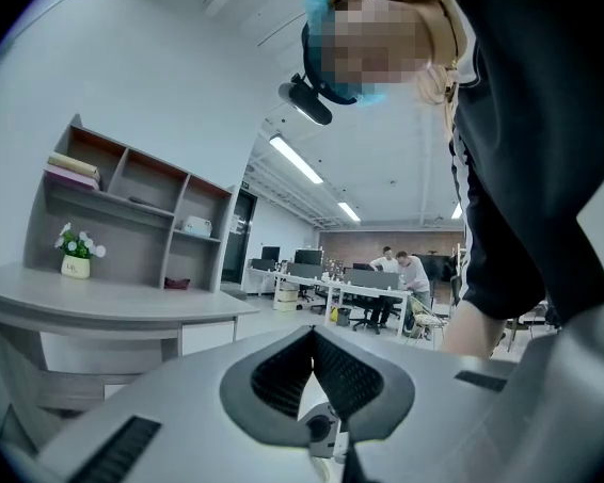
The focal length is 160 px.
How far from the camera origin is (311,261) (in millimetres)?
3065

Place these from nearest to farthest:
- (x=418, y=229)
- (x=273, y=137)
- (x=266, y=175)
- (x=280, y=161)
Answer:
1. (x=273, y=137)
2. (x=280, y=161)
3. (x=266, y=175)
4. (x=418, y=229)

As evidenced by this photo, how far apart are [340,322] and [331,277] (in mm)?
881

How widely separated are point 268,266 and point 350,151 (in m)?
2.84

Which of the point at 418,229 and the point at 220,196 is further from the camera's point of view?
the point at 418,229

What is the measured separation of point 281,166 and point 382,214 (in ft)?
10.73

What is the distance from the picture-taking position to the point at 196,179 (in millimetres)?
730

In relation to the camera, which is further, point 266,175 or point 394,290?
point 266,175

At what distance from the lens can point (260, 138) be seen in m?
2.41

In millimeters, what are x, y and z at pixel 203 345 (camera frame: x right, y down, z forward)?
(-354, 367, 462)

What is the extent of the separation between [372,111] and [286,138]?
138.2 cm

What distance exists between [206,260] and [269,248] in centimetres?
302.6

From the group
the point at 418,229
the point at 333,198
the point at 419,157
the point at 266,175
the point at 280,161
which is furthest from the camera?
the point at 418,229

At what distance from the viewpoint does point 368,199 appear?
3.94 meters

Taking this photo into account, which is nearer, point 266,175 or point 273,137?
point 273,137

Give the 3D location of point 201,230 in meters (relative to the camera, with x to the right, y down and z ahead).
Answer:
(-0.521, -0.059, 0.765)

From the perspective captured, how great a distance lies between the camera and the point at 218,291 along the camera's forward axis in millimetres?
839

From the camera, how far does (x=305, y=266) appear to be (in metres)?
3.01

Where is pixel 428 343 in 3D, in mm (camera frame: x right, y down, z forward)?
(2013, 1627, 1882)

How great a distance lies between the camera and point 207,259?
2.829ft

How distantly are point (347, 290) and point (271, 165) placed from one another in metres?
2.78

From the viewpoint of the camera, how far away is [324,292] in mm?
3734

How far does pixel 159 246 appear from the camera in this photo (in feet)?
2.18
